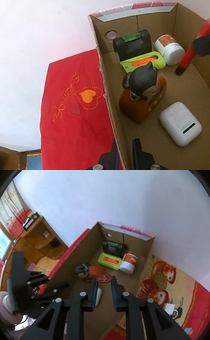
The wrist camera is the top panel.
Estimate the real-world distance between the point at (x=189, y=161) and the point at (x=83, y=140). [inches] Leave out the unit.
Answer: 7.2
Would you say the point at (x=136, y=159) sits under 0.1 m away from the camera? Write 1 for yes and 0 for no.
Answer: 1
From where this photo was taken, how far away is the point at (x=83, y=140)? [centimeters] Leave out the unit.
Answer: 22.4
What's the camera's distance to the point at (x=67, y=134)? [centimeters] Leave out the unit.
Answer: 23.8
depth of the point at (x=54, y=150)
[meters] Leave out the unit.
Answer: 0.224
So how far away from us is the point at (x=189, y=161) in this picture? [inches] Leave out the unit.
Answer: 4.6
